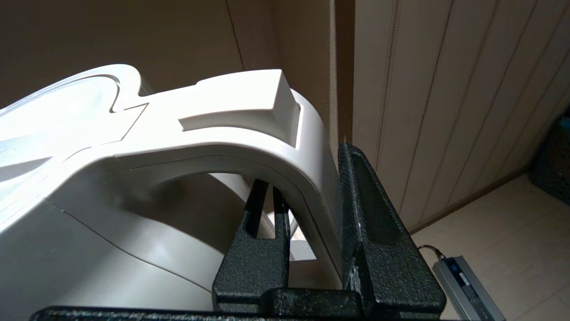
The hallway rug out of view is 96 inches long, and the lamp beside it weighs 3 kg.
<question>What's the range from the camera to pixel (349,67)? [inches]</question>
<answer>9.7 inches</answer>
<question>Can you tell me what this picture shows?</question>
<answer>A black two-fingered gripper is at a smooth, curved white object, with grooved wall-like panels and a pale floor behind it.</answer>
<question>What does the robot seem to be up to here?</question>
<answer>Gripping a curved plastic part</answer>
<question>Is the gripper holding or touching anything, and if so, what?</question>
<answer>It appears to have its black fingers around the curved edge of a smooth white object.</answer>
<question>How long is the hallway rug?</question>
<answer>The hallway rug is 96 inches long.</answer>
